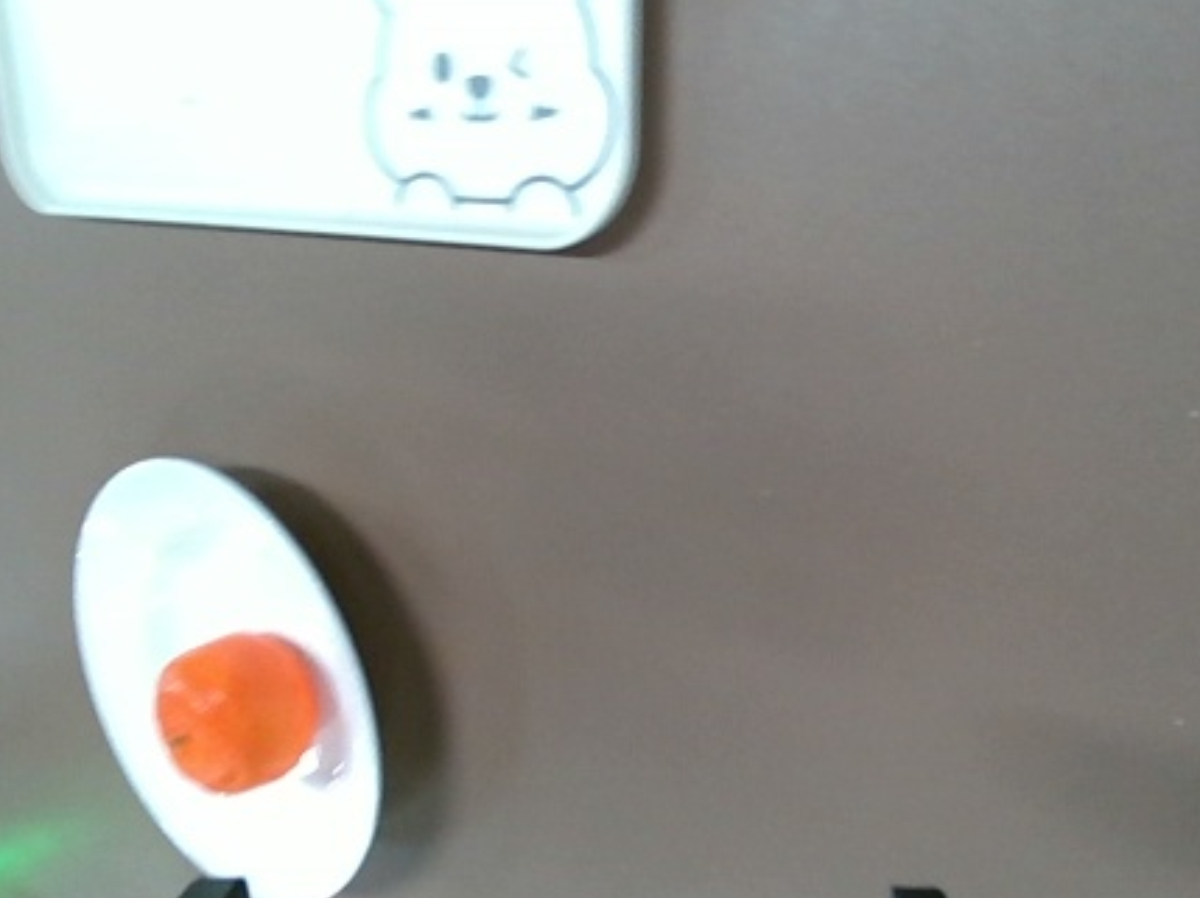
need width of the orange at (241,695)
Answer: About 7 centimeters.
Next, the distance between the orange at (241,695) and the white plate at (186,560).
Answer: About 10 centimeters.
